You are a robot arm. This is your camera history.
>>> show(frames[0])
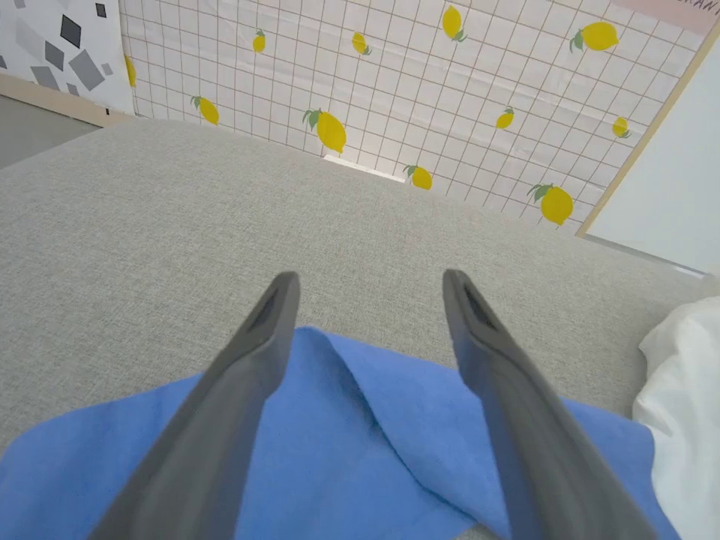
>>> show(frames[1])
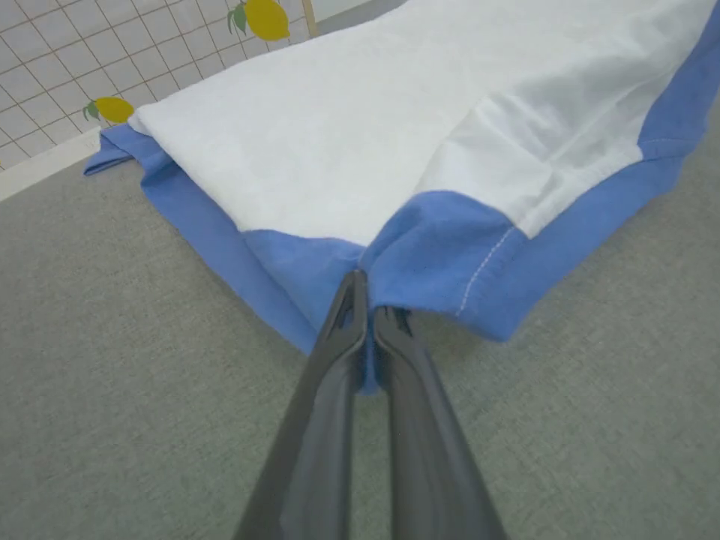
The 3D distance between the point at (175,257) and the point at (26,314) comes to 0.085 m.
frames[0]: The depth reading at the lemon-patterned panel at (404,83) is 0.823 m.
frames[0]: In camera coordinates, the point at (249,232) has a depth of 0.299 m.
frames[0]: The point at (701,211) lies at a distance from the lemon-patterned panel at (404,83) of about 0.909 m.
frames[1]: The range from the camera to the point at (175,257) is 0.200 m.
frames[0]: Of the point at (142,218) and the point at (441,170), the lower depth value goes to the point at (142,218).
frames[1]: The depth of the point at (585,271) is 0.171 m.
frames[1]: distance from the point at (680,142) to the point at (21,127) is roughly 0.881 m
